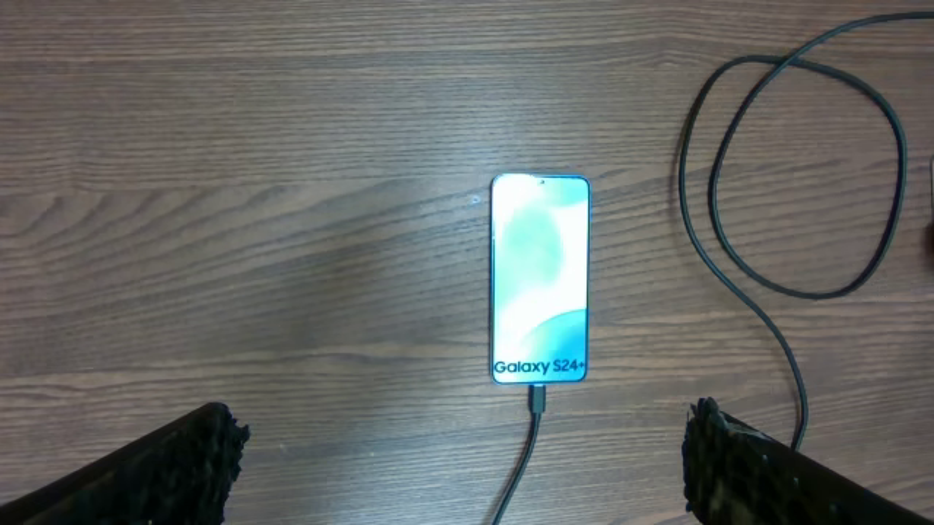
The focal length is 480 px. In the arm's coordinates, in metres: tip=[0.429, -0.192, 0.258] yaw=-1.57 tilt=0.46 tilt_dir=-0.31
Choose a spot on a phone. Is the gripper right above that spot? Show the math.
Phone: at (540, 203)
Spot straight below the gripper: (413, 301)
Error right in the image ~ 0.093 m
Error up in the image ~ 0.074 m
Image right, in the arm's axes = (cos(yaw), sin(yaw)) = (cos(-1.57), sin(-1.57)) = (0.001, -1.000)
Image up, in the arm's axes = (-sin(yaw), cos(yaw)) = (1.000, 0.001)
Move = error right * image right + error up * image up = 0.093 * (0.001, -1.000) + 0.074 * (1.000, 0.001) = (0.074, -0.093) m
Target = tip + move = (0.429, -0.192) + (0.074, -0.093) = (0.503, -0.285) m
Distance to move = sqrt(0.074**2 + (-0.093)**2) = 0.119 m
Lined up (within 0.02 m)? 0.119 >= 0.02, so no
